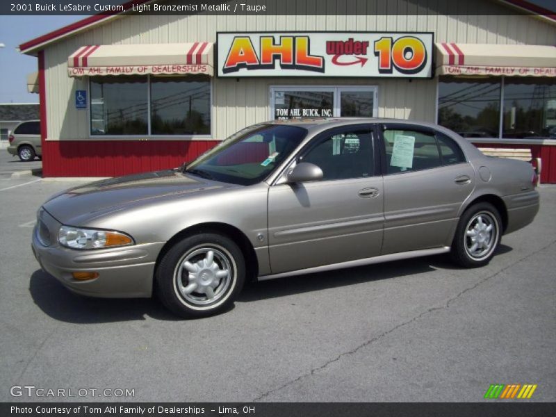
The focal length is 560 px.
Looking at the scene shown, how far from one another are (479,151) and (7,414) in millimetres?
4925

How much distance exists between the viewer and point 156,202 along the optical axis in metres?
4.25

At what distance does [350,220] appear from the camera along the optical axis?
16.1 ft

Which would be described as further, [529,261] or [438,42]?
[438,42]

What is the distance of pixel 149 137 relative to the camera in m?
13.4

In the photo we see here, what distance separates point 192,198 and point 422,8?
1047cm

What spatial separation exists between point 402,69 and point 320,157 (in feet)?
28.0

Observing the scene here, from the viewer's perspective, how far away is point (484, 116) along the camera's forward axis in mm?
13234

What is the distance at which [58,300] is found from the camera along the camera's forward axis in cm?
482

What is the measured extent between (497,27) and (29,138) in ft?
62.7

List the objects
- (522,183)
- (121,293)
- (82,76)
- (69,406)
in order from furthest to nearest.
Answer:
(82,76)
(522,183)
(121,293)
(69,406)

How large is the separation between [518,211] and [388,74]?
7.38 metres

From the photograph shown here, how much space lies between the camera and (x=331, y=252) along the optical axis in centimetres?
489

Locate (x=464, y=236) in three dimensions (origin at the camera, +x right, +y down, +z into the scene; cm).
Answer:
(188, 28, 564)

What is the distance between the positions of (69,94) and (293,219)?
10551 mm

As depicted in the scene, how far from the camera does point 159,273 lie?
4.19 m

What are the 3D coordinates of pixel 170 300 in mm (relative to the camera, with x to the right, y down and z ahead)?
(-811, 695, 4223)

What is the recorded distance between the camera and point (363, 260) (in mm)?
5109

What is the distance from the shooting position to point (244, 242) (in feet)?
15.0

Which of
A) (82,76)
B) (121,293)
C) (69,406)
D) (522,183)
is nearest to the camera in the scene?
(69,406)

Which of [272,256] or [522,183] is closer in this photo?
[272,256]

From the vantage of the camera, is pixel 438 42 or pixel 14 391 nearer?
pixel 14 391

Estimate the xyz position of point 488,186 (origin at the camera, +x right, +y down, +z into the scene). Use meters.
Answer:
(2.15, -0.22, 5.71)
